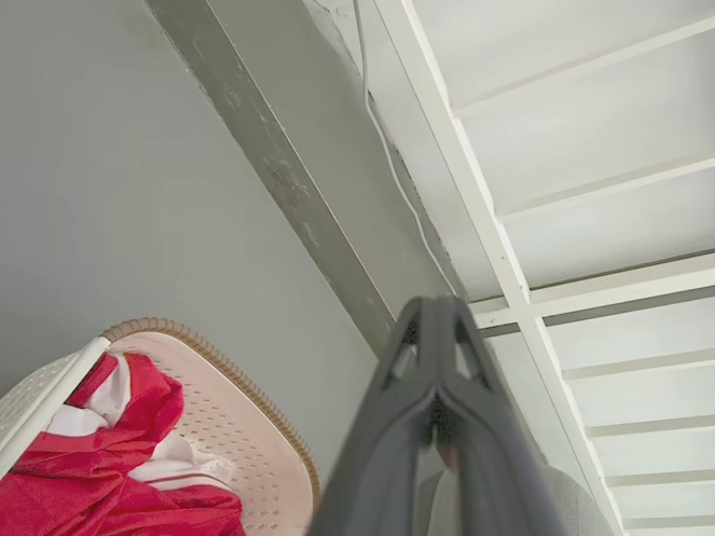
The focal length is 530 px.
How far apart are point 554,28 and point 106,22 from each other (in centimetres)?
69.1

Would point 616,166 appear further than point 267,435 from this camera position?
Yes

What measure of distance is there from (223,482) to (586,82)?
86.0 cm

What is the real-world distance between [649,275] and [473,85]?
0.47 m

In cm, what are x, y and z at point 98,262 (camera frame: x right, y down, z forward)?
(-25.2, -0.5, 54.4)

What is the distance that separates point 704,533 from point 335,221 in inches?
48.50

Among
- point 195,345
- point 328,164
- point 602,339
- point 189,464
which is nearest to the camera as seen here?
point 195,345

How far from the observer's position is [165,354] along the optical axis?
0.45 meters

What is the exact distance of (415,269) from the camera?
1.00 m

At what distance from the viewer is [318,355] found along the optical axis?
0.80 meters

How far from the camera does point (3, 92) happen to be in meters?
0.51

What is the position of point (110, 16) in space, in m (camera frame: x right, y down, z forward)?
(-0.277, -0.284, 0.628)

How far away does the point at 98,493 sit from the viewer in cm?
40.9

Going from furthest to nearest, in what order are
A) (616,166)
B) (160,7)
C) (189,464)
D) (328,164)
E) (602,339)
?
(602,339), (616,166), (328,164), (160,7), (189,464)

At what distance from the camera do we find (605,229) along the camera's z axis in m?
1.06

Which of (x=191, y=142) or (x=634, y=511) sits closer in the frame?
(x=191, y=142)

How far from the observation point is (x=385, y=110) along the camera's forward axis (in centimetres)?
103.5

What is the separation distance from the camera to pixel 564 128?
0.98m

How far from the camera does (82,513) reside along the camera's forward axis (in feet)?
1.33

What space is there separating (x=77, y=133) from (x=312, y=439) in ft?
1.54

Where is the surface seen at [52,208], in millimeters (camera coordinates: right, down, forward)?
(-281, -55, 518)

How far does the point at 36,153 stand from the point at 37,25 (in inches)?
5.42
